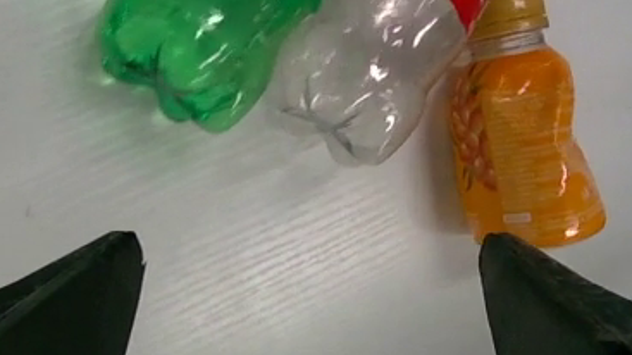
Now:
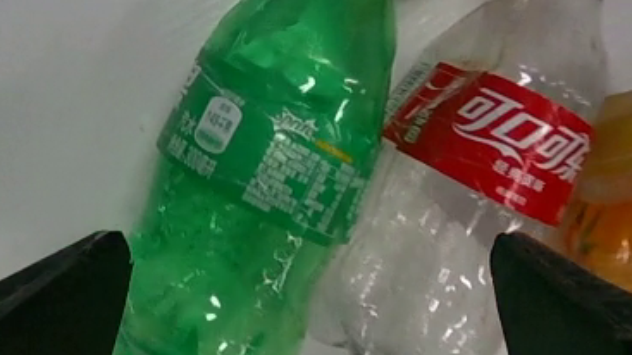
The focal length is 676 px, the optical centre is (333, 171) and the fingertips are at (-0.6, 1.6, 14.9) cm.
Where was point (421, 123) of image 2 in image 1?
out of view
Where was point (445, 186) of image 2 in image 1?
out of view
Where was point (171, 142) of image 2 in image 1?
out of view
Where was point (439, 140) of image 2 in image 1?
out of view
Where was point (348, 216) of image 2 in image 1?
out of view
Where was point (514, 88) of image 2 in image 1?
out of view
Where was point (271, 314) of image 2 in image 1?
[249, 57]
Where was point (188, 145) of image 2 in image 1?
out of view
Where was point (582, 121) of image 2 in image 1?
out of view
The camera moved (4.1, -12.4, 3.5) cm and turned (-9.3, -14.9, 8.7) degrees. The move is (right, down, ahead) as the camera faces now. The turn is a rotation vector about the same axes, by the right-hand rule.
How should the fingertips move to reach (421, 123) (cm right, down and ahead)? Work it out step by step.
In image 1: out of view, so can't triangulate
Estimated depth ≈ 19.6 cm
Right of the camera = (x - centre x) · depth / focal length = (421 - 333) · 19.6 / 676 = 2.6 cm
Down from the camera = (y - centre y) · depth / focal length = (123 - 171) · 19.6 / 676 = -1.4 cm
Offset = (right, down, depth) - fingertips = (2.6, -1.4, 19.6) - (-0.6, 1.6, 14.9) = (3.2, -3.0, 4.7) cm
Between the fingers? no
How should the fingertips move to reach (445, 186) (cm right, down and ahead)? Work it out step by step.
In image 1: out of view, so can't triangulate
Estimated depth ≈ 18.7 cm
Right of the camera = (x - centre x) · depth / focal length = (445 - 333) · 18.7 / 676 = 3.1 cm
Down from the camera = (y - centre y) · depth / focal length = (186 - 171) · 18.7 / 676 = 0.4 cm
Offset = (right, down, depth) - fingertips = (3.1, 0.4, 18.7) - (-0.6, 1.6, 14.9) = (3.7, -1.2, 3.8) cm
Between the fingers? no
